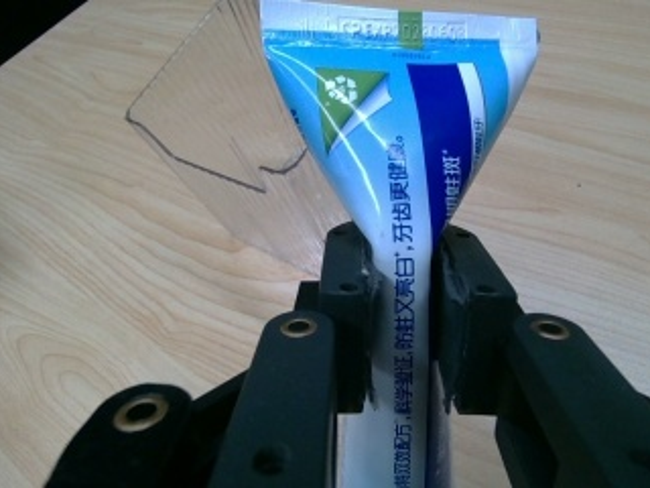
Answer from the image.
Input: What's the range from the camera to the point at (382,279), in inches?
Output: roughly 3.5 inches
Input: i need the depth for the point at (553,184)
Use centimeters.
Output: roughly 25.5 centimeters
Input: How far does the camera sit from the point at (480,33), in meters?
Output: roughly 0.086 meters
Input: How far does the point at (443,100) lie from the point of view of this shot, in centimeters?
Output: roughly 8.5 centimeters
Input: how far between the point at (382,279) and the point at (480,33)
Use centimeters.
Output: roughly 5.3 centimeters
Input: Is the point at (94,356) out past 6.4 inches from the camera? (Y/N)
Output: Y
